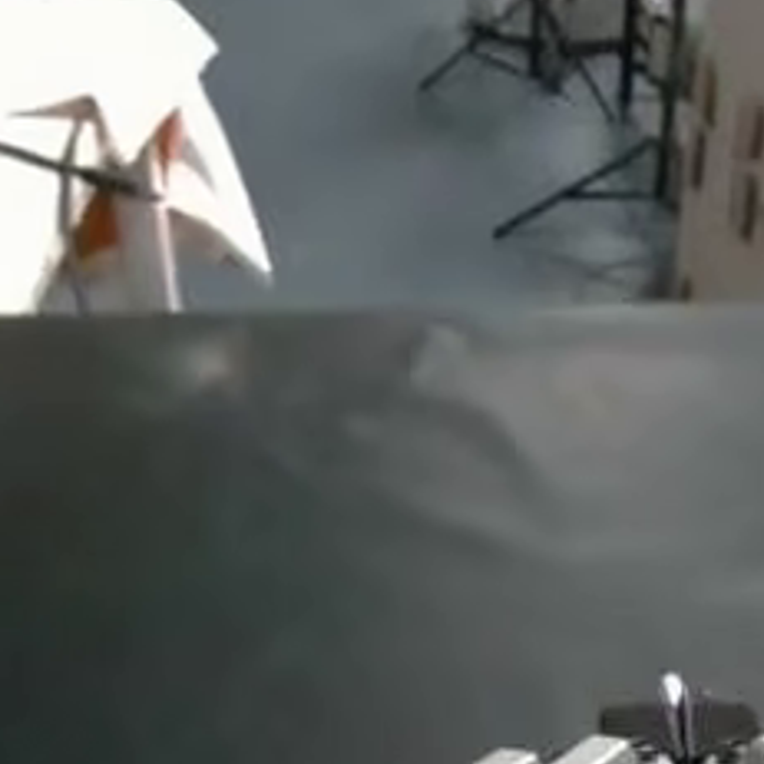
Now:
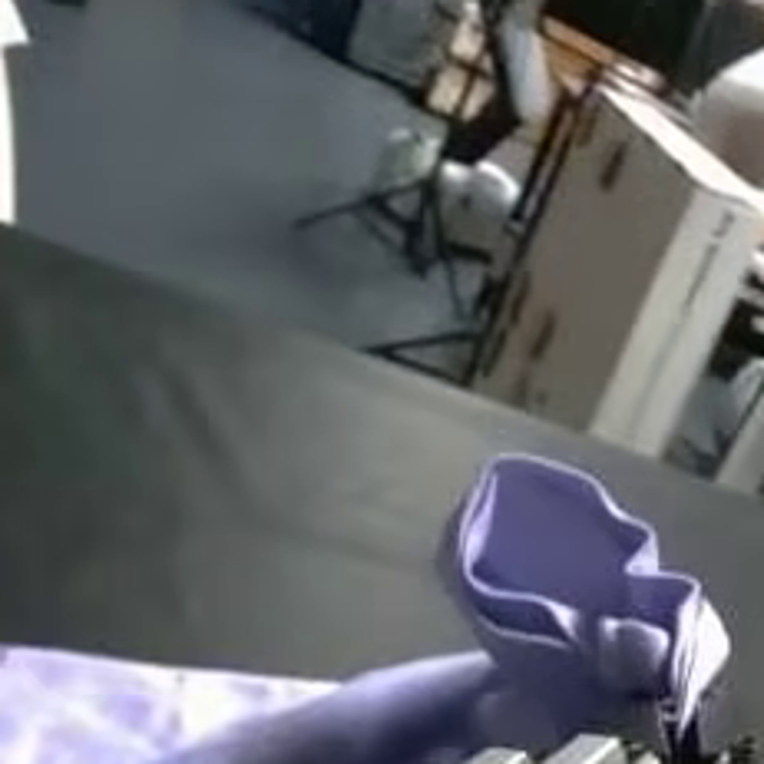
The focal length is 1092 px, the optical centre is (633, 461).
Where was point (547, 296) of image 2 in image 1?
[745, 84]
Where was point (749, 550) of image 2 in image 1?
out of view
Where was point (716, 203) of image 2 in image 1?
out of view
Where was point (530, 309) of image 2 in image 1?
[727, 104]
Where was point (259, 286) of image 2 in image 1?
[422, 166]
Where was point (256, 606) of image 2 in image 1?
out of view
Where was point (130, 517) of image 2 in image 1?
out of view
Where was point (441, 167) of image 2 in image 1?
out of view
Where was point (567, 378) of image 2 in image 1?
out of view
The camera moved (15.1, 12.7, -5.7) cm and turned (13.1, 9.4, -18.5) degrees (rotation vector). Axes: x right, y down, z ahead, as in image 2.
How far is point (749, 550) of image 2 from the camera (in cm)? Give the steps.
In image 1: out of view, so can't triangulate
Depth ≈ 65.2 cm
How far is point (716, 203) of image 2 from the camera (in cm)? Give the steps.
In image 1: out of view, so can't triangulate
Depth ≈ 135.6 cm
